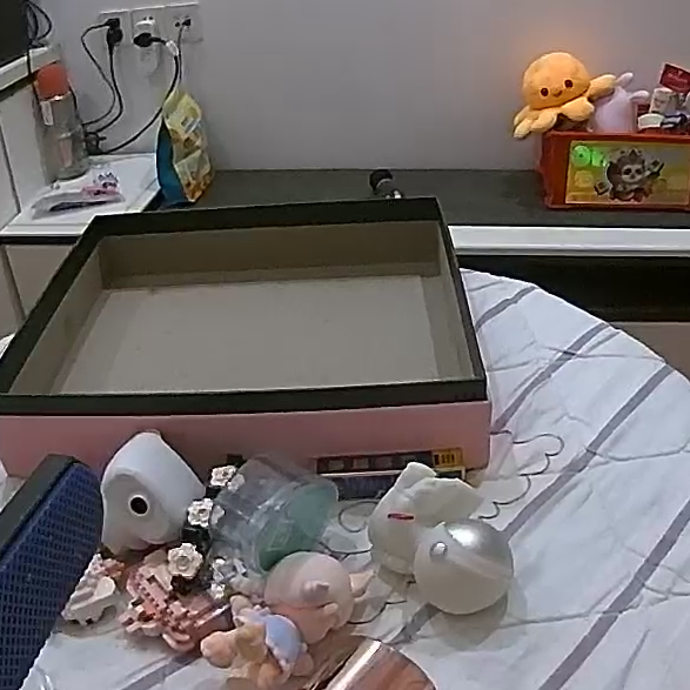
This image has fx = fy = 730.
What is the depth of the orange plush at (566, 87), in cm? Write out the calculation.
True span ≈ 18.5 cm
Edge pixels: (523, 98), (614, 75)
Apparent span = √((614 − 523)² + (98 − 75)²) = 94 px
Depth = focal length × true span / apparent span = 730 × 18.5 / 94 = 143.7 cm
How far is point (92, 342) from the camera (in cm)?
49.2
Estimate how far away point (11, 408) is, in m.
0.35
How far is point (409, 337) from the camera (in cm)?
49.3
